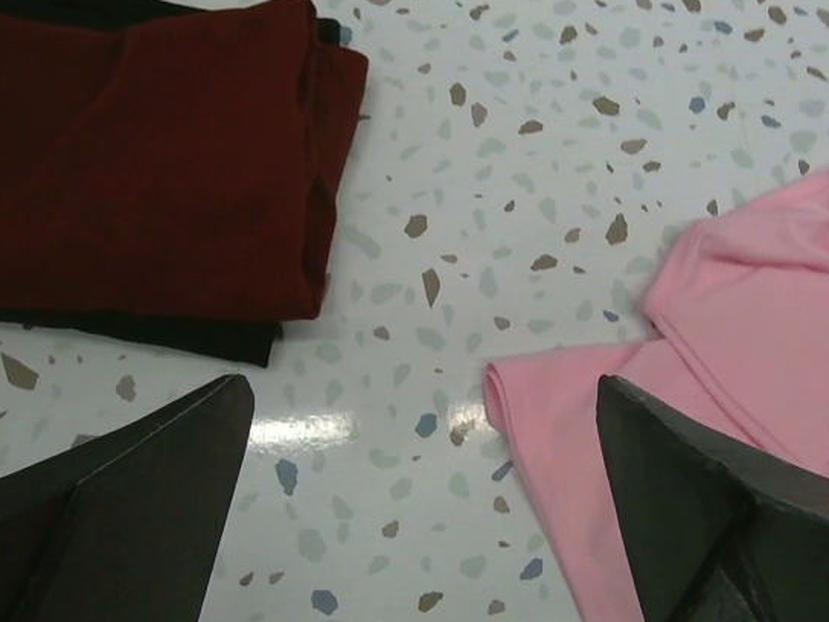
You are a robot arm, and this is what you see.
> Would the black tee at (156, 331) be too far away for the gripper fingertips to reach if they can move at most 0.2 m in a straight line? (yes/no)
Yes
> would moving the folded maroon tee at (140, 148) left put more distance between it and the gripper? (yes/no)
Yes
> To place the black tee at (156, 331) at the folded maroon tee at (140, 148), would a person move it down or up in the picture?
up
